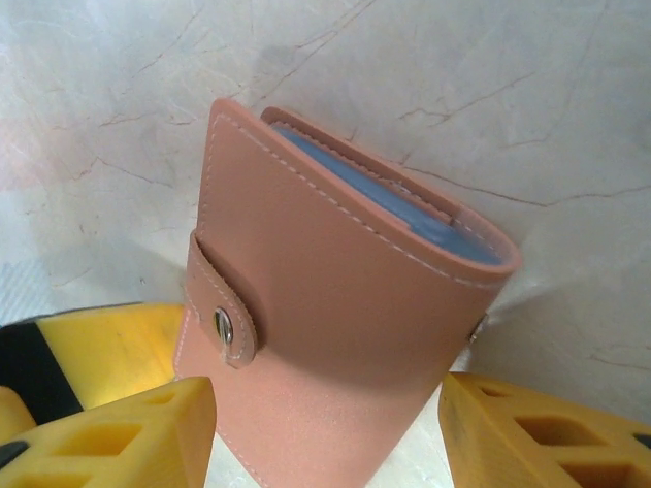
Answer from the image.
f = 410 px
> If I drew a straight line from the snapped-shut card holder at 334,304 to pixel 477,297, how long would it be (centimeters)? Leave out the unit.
2.9
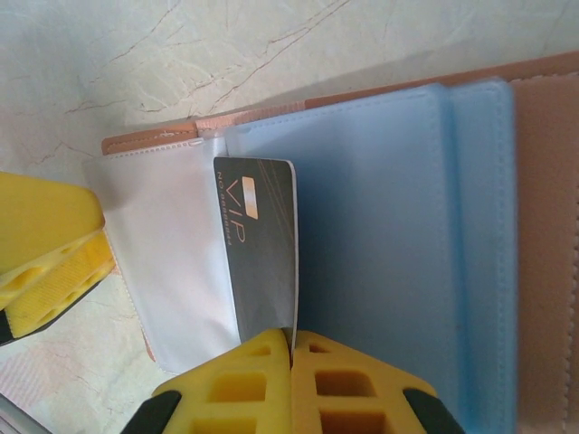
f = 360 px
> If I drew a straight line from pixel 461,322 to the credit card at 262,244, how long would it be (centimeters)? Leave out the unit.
5.3
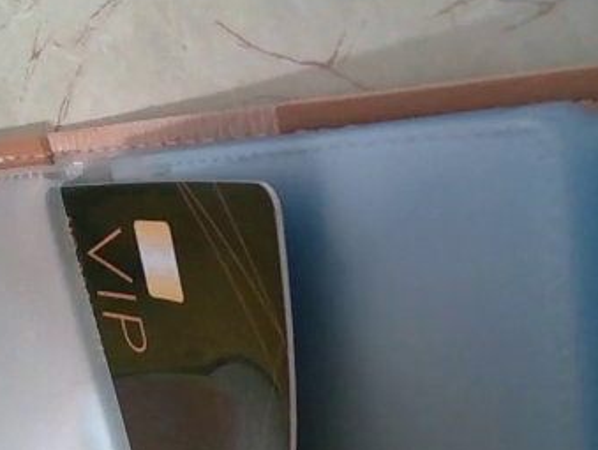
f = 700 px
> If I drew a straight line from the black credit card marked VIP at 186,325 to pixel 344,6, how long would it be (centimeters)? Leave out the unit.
4.4
